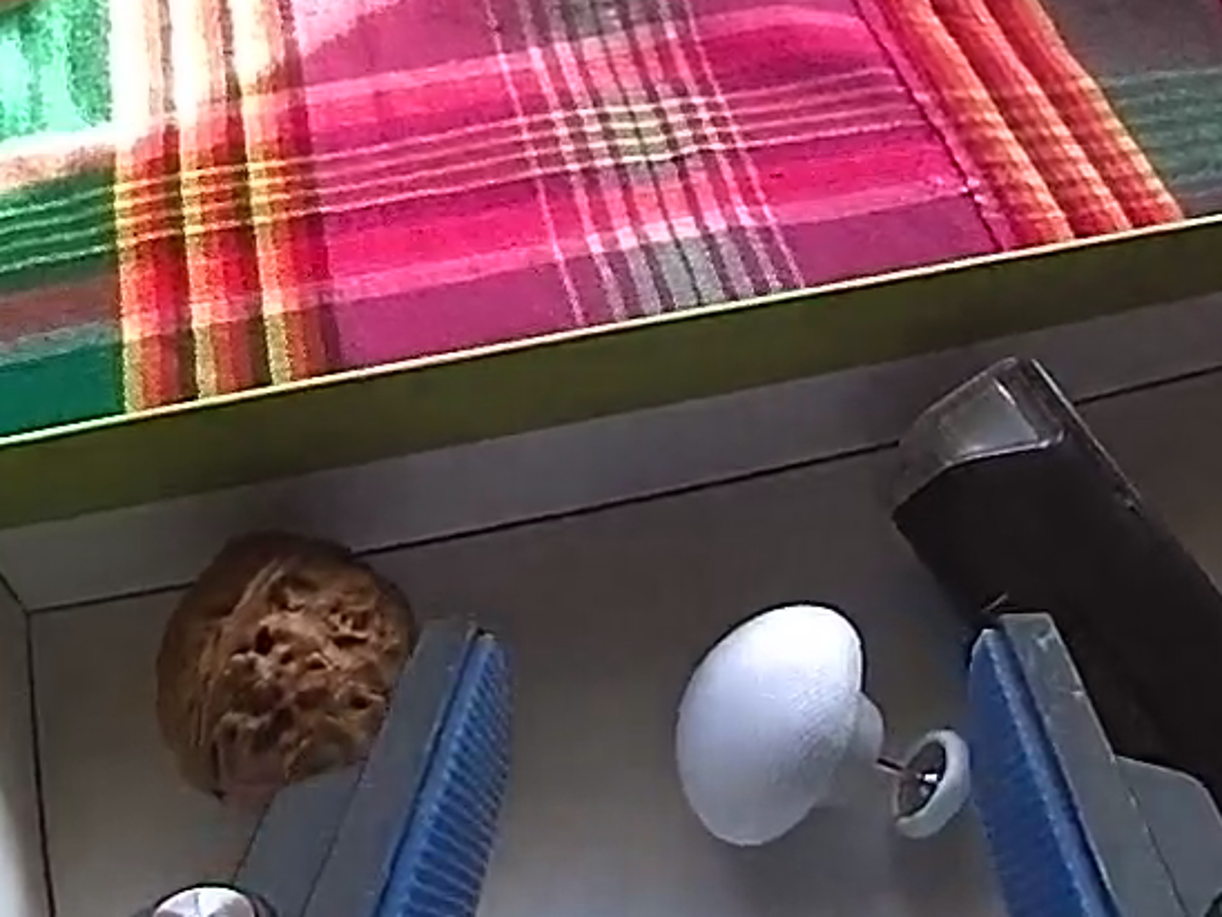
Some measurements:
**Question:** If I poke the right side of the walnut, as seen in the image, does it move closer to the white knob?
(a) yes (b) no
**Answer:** (b) no

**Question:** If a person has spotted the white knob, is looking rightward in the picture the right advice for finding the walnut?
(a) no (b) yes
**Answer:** (a) no

